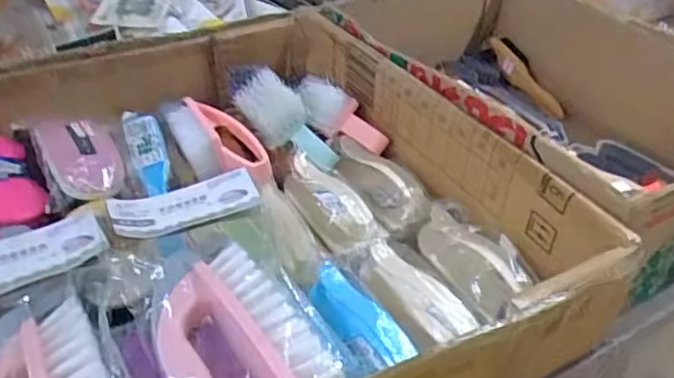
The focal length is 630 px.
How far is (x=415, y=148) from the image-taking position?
0.651m

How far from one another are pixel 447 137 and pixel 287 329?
0.282 m

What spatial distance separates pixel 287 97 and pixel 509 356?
386 millimetres

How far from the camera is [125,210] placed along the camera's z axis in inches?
19.53

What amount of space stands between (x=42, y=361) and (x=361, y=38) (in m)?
0.480

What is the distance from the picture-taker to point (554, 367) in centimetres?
49.2

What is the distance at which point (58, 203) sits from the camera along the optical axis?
56.3 centimetres

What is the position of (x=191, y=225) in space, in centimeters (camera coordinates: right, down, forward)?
(-11.3, 2.8, 49.1)

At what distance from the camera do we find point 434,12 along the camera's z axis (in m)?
1.012

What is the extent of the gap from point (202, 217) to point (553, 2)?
0.626m

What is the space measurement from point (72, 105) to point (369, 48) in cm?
35.4

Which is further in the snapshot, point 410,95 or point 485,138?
point 410,95

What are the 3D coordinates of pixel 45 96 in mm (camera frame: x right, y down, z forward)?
(-327, -104, 709)

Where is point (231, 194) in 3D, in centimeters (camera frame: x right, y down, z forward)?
(-8.6, 0.5, 51.2)

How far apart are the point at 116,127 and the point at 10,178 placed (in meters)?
0.125

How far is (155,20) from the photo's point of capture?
0.883m

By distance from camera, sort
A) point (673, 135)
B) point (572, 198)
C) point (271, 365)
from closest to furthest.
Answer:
point (271, 365), point (572, 198), point (673, 135)

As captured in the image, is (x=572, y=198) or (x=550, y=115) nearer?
(x=572, y=198)

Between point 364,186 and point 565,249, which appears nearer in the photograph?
point 565,249

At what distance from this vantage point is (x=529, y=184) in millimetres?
528

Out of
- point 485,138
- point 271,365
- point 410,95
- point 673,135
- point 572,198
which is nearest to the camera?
point 271,365

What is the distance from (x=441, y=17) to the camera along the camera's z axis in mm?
1031

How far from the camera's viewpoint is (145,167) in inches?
24.05
